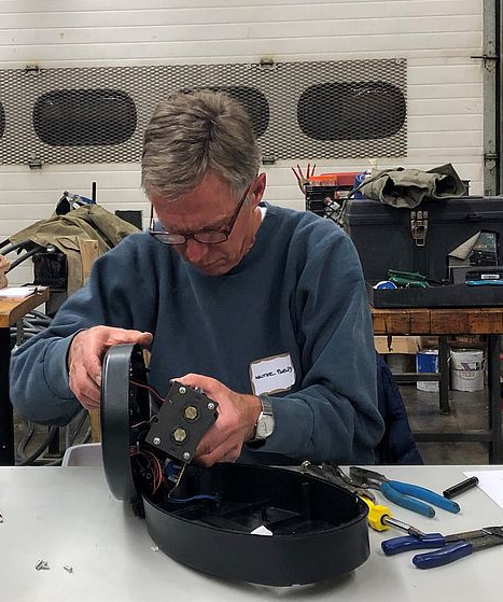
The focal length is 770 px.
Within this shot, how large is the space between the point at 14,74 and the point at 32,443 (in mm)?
2365

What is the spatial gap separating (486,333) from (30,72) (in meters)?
3.35

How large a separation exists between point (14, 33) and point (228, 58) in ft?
4.33

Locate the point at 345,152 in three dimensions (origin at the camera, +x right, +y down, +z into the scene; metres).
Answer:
(0.56, -0.89, 4.62)

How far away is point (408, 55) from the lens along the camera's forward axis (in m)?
4.60

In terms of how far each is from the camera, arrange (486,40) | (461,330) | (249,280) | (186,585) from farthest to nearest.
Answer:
(486,40), (461,330), (249,280), (186,585)

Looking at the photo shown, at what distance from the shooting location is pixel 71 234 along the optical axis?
3235 mm

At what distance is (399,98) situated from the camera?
4.61 metres

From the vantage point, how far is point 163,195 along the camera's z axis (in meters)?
1.22

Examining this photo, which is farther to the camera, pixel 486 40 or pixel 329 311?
pixel 486 40

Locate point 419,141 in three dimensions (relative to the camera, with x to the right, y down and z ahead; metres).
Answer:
(1.01, -0.96, 4.64)

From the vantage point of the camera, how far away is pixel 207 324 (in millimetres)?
1377

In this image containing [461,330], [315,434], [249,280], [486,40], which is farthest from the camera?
[486,40]

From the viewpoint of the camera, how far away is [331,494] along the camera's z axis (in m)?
0.92

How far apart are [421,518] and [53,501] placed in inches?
19.7

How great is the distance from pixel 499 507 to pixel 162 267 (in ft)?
2.29

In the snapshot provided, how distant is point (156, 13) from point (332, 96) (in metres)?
1.18

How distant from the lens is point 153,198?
1231mm

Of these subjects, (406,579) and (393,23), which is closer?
(406,579)

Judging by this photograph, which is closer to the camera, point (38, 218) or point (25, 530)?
point (25, 530)

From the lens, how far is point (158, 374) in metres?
1.39

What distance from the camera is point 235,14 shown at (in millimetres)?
4603

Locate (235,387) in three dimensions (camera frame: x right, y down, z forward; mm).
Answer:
(-29, 154, 1379)
